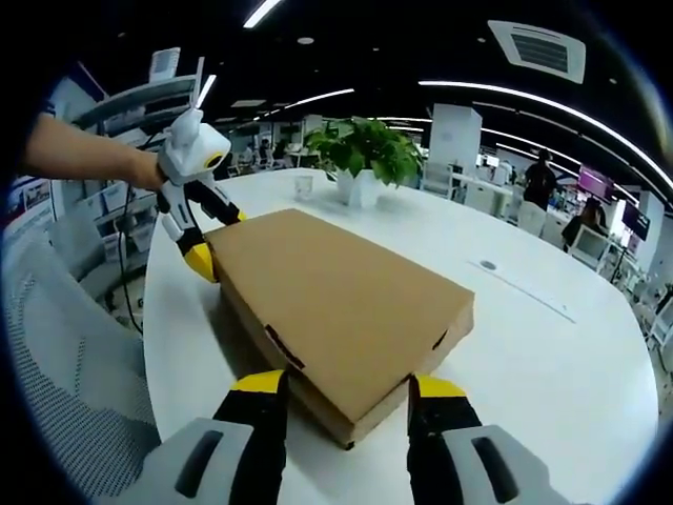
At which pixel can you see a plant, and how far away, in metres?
(367, 153), 0.565 metres

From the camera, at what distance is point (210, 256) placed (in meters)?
0.21

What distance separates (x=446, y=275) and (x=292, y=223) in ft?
0.92

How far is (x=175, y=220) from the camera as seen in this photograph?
0.18 metres

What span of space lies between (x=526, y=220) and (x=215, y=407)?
2.95 m

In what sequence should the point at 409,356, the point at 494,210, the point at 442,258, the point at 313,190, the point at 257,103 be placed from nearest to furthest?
the point at 409,356 < the point at 442,258 < the point at 313,190 < the point at 494,210 < the point at 257,103

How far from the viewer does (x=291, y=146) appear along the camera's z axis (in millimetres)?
5207

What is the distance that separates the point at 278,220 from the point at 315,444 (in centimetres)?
24.4

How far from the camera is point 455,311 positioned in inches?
5.48

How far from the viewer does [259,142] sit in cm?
516.3

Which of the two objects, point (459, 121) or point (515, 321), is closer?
point (515, 321)

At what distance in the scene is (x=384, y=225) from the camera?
1.866 ft

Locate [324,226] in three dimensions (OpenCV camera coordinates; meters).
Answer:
(-0.025, -0.049, 0.247)

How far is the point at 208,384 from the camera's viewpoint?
0.556ft

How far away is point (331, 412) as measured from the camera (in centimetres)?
9.2

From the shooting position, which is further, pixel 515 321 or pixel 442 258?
pixel 442 258

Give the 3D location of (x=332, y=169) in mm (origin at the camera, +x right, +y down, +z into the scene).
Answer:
(-42, -318, 652)

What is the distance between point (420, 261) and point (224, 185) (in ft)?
3.83
